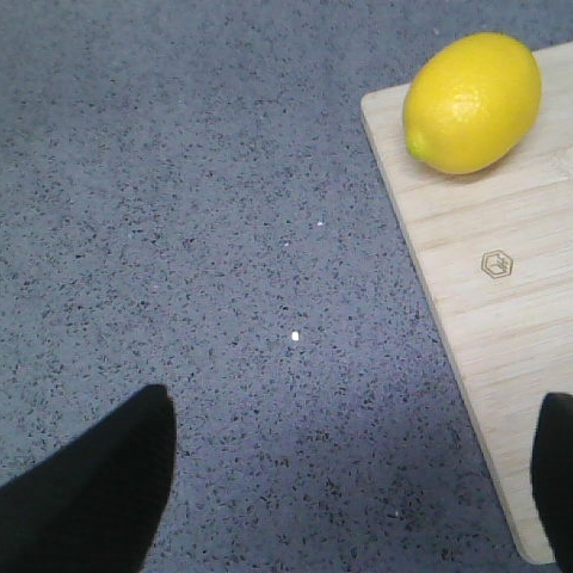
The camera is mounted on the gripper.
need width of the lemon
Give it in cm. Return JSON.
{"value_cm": 8.1}
